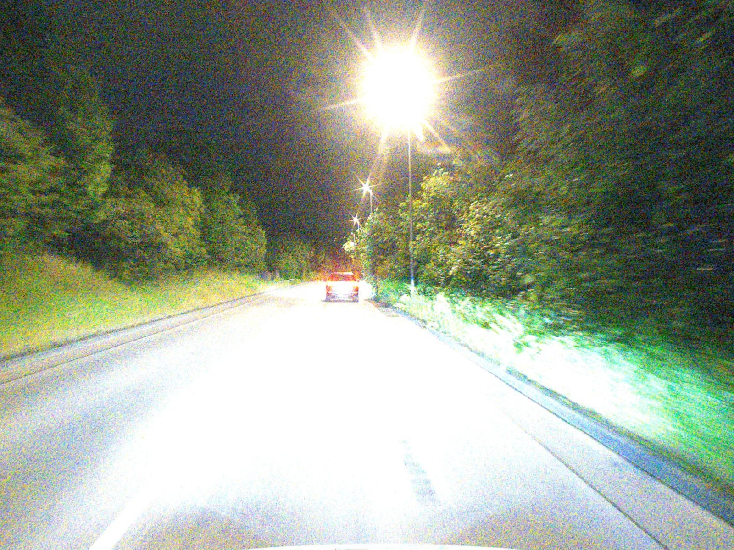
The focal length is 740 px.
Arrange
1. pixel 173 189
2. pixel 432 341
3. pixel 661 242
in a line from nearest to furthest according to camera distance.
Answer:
pixel 661 242 < pixel 432 341 < pixel 173 189

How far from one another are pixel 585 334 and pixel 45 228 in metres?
15.8

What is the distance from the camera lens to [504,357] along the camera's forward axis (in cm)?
1131

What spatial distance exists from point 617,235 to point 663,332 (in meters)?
2.37

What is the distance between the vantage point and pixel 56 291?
1586cm

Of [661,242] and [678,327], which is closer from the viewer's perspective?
[678,327]

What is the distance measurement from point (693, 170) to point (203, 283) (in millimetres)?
30071

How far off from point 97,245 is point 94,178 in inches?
258

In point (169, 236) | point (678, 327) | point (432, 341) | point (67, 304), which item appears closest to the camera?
point (678, 327)

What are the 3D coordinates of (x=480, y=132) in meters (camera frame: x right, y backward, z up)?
(5.81, -38.09, 6.99)

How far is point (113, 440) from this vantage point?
669 cm

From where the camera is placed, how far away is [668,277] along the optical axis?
25.3ft

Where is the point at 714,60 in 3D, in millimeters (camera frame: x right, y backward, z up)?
(3351, -7194, 1977)

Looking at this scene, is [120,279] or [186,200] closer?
[120,279]

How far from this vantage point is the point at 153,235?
24378mm

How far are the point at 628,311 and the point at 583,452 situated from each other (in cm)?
270

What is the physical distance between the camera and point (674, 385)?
20.5 ft

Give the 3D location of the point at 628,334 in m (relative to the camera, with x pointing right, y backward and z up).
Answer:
(3.13, -8.96, -0.68)

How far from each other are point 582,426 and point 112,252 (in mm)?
20118

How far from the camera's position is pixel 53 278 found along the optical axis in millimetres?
18079

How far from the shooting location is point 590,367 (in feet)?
25.9

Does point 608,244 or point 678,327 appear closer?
point 678,327

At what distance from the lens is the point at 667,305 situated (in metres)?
6.66
